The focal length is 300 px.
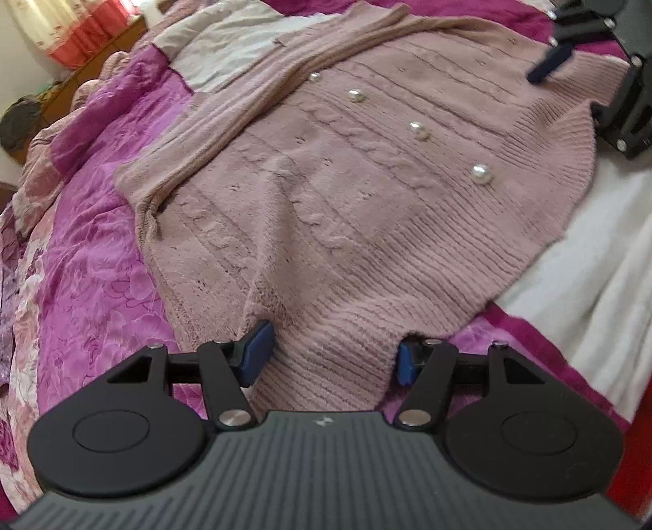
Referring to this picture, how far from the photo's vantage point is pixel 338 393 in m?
0.134

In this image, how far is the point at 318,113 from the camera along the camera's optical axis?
0.246 m

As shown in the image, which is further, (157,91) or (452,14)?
(157,91)

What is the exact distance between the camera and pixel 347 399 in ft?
0.428

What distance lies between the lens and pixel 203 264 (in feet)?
0.664

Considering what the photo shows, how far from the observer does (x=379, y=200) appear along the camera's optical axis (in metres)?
0.185

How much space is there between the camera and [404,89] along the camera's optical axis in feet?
0.763

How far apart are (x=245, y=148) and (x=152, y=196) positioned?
0.098 m

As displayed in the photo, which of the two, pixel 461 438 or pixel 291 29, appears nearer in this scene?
pixel 461 438

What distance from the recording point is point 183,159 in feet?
0.897

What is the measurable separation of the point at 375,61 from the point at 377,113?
0.091 m

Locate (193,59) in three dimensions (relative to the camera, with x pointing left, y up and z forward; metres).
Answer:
(0.315, 0.468, 0.564)

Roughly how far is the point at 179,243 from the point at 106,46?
2.424m

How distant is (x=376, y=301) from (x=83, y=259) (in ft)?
1.164

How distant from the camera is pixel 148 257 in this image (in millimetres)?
221

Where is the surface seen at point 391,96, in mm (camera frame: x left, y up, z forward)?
(-56, 137, 232)

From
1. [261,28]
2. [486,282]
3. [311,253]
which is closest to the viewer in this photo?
[486,282]

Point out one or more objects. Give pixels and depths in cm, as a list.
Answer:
- soft purple quilt (94, 285): 25.0 cm
- pink cardigan (351, 196): 19.3 cm
